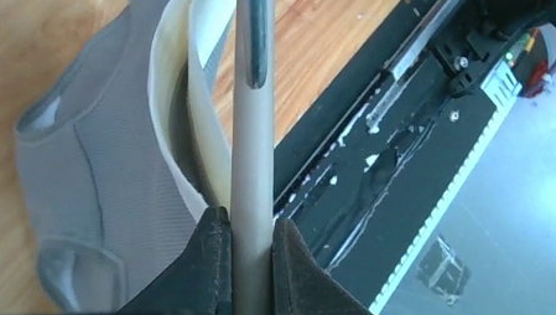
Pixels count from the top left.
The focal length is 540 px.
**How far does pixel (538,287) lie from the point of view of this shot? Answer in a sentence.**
Relative to the camera, pixel (538,287) sits at a depth of 55.8 cm.

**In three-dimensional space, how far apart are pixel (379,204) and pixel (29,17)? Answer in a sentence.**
Pixel (29,17) lies at a distance from pixel (379,204) of about 30.7 cm.

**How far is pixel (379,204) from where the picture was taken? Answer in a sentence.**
Measured from the camera, pixel (379,204) is 46.4 cm away.

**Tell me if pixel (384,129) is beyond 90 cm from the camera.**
No

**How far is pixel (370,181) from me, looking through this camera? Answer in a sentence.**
The z-distance from the camera to pixel (370,181) is 46.2 cm.

